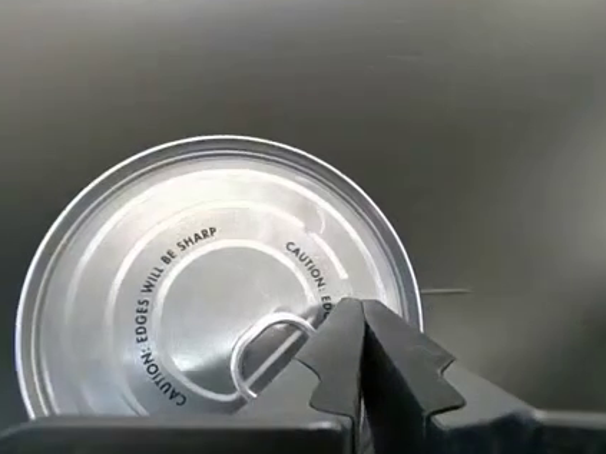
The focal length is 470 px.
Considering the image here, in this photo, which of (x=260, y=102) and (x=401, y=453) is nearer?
(x=401, y=453)

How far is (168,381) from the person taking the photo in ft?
0.381

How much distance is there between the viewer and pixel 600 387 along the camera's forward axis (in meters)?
0.136

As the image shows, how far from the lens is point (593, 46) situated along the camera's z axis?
17.1 centimetres

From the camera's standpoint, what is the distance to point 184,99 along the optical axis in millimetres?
136

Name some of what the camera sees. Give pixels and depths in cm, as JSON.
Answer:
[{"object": "silver pull-tab lid", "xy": [219, 318], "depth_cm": 12.1}]

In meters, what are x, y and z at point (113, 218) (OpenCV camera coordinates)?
(-0.050, -0.002, 0.124)

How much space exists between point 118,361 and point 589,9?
204mm

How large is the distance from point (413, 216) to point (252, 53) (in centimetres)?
7.0

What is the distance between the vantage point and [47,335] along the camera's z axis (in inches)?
4.55

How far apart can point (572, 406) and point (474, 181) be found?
7.4 centimetres

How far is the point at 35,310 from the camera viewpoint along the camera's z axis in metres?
0.116

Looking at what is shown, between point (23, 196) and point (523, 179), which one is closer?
point (23, 196)

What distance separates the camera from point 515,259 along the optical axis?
14.2 cm

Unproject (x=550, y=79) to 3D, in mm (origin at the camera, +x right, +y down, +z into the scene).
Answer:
(88, -53, 163)

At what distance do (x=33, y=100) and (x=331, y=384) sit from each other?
115mm

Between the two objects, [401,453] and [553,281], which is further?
[553,281]

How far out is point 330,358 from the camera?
72 mm
